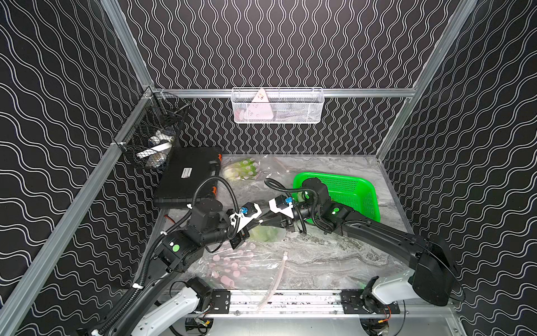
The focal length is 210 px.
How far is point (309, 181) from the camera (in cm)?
61.2
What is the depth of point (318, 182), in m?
0.598
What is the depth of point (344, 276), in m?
0.820
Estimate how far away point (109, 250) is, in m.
0.709
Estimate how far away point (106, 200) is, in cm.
69.9
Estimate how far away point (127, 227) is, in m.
0.808
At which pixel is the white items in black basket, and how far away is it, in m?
(160, 145), 0.765 m
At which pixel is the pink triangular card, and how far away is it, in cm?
(260, 108), 88.2 cm
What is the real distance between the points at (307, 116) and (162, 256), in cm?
75.1
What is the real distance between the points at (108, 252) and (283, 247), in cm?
63.5
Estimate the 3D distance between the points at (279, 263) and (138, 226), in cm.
60.7
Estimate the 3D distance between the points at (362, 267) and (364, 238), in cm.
39.9
